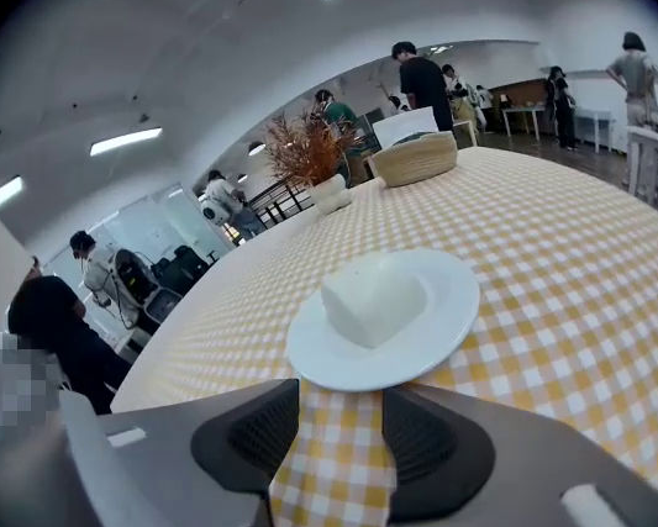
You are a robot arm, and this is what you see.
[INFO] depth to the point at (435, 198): 28.6 centimetres
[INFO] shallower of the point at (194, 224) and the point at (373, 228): The point at (373, 228)
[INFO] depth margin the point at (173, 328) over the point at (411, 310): 29.5 centimetres
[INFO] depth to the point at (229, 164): 358.2 centimetres
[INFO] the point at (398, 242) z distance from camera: 22.7 centimetres
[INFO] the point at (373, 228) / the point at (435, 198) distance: 12.3 centimetres
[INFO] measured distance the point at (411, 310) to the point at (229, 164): 462.4 centimetres
